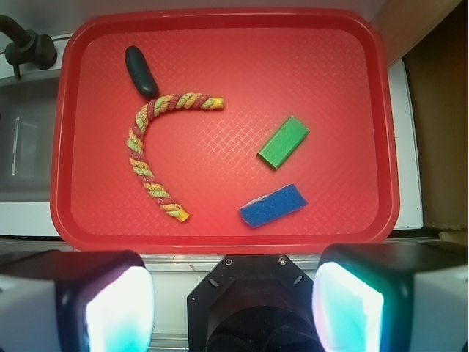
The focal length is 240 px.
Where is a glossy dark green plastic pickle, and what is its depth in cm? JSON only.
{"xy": [141, 70], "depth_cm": 29.3}
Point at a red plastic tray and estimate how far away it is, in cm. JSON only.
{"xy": [227, 243], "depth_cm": 27.8}
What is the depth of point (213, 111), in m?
0.30
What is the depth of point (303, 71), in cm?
30.3
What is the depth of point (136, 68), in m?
0.29
